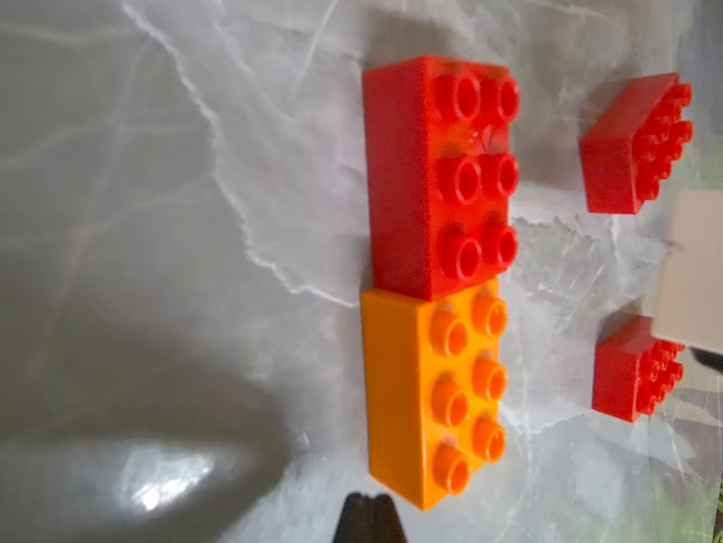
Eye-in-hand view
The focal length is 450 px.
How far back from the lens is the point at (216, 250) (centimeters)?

About 9 centimeters.

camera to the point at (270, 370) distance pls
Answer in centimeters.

About 10 centimeters.

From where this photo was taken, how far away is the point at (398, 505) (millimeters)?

About 133 millimeters.

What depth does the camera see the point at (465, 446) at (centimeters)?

About 12 centimeters.

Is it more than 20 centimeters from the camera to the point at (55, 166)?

No.

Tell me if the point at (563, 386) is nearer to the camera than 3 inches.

No.

